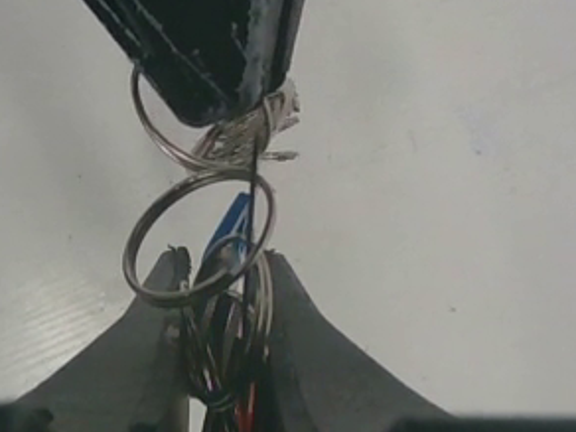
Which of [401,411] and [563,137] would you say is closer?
[401,411]

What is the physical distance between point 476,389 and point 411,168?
0.378 feet

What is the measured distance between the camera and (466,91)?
376 mm

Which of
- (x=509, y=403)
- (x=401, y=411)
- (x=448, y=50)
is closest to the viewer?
(x=401, y=411)

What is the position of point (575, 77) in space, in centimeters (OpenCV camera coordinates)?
(14.6, -7.1, 39.9)

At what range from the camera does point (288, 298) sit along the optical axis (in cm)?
11.9

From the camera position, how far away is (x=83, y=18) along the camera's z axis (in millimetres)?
308

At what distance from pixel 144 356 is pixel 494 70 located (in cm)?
32.4

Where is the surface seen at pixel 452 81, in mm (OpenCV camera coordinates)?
(79, -65, 373)

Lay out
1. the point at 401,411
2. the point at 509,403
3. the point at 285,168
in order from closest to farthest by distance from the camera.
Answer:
the point at 401,411
the point at 285,168
the point at 509,403

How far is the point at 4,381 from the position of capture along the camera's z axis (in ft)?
1.01

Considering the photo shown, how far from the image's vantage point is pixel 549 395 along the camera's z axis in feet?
1.34

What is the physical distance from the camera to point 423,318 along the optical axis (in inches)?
14.84

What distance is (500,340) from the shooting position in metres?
0.39

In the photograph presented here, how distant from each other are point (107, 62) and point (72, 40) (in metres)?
0.02

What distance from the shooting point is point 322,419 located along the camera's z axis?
0.07 metres

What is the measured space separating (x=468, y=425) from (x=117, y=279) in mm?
299

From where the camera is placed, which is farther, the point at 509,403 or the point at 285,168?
the point at 509,403

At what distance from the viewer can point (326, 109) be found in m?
0.35

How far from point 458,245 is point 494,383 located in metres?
0.07

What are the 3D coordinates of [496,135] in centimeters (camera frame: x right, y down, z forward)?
(10.2, -4.0, 38.4)

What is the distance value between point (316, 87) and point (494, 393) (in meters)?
0.18
